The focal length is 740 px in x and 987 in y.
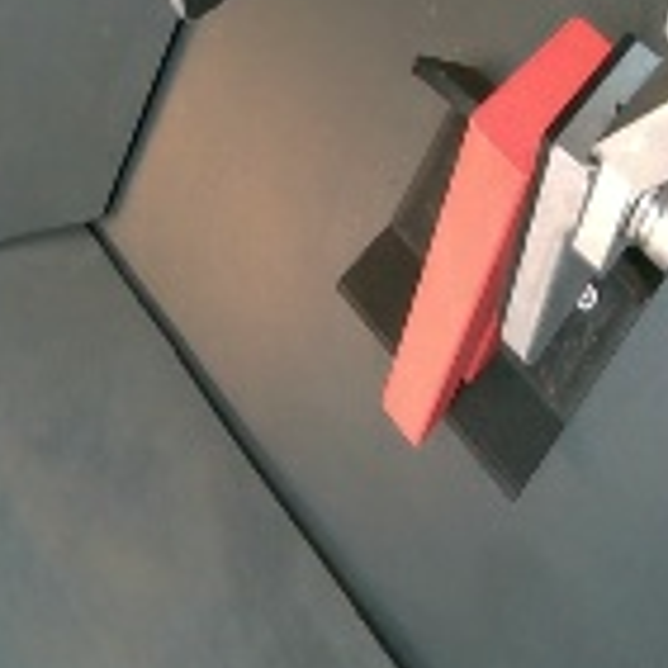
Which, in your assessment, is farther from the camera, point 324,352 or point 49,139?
point 49,139

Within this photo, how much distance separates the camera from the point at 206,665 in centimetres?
43.2

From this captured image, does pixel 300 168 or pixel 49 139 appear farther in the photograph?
pixel 49 139

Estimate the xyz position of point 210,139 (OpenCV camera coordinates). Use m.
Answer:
(-0.078, -0.092, 0.460)

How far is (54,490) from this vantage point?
0.460 meters

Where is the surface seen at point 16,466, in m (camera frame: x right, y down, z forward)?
(-0.199, 0.062, 0.465)

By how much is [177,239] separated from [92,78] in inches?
3.69

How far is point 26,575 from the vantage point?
445 millimetres

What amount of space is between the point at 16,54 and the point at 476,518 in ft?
1.135

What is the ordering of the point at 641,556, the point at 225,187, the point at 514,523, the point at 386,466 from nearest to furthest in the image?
the point at 641,556 → the point at 514,523 → the point at 386,466 → the point at 225,187

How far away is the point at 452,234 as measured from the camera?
0.857 ft

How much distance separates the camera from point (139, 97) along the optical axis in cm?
47.0

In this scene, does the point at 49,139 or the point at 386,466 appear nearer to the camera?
the point at 386,466

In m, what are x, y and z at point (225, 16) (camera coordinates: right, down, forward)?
(-0.067, -0.146, 0.442)

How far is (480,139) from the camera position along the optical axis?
9.13 inches

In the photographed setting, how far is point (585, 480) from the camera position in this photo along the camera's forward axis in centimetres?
37.6

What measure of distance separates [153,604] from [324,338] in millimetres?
154

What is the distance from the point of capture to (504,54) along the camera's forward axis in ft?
1.199

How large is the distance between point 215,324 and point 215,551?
0.106 m

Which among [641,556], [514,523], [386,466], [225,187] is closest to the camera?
[641,556]

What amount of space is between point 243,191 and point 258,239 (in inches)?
0.94

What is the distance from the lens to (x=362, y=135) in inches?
16.12

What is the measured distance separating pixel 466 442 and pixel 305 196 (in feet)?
0.476
